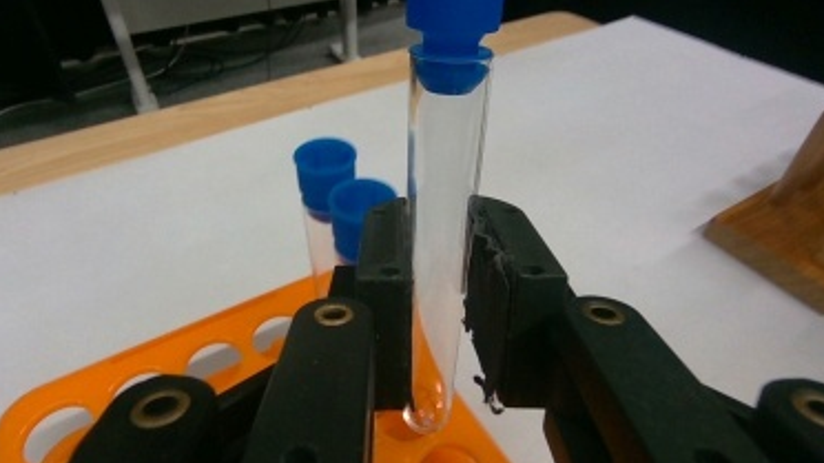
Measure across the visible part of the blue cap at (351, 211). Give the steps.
True size ≈ 1.7 cm
Edge pixels: (334, 241), (371, 180)
Size in the image = √((371 - 334)² + (241 - 180)²) = 71 px
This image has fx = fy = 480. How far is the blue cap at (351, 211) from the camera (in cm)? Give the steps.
Depth = focal length × true size / size in the image = 480 × 1.7 / 71 = 11.5 cm
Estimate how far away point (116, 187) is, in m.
0.299
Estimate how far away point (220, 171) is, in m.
0.312
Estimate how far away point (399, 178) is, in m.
0.311
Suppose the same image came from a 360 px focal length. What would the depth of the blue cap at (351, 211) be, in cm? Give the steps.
Depth = focal length × true size / size in the image = 360 × 1.7 / 71 = 8.6 cm
